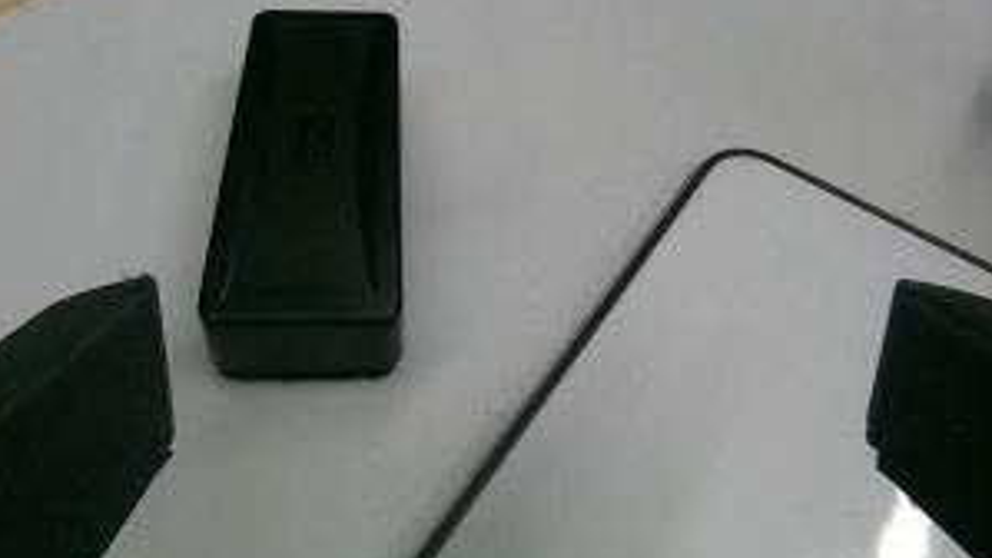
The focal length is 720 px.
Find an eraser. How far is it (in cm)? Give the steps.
Position in the image: (303, 190)
Opposite edges: (220, 194), (399, 194)
Apparent span = 399 - 220 = 179 px
Real span ≈ 4.8 cm
Depth = focal length * real span / apparent span = 720 * 4.8 / 179 = 19.3 cm
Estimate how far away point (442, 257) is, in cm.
22.2
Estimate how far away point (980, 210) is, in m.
0.250
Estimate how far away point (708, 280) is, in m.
0.219
